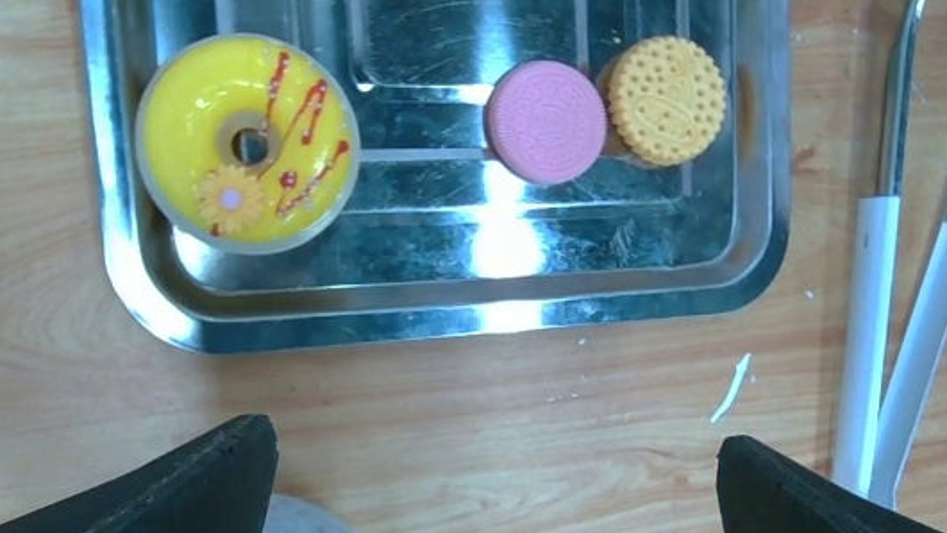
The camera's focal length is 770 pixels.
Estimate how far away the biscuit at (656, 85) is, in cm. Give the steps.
Physical size ≈ 4.8 cm
Edge pixels: (629, 49), (704, 149)
Apparent size = √((704 − 629)² + (149 − 49)²) = 125 px
Depth = focal length × physical size / apparent size = 770 × 4.8 / 125 = 29.6 cm
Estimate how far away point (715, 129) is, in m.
0.303
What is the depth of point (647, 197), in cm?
31.0
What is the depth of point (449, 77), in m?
0.283
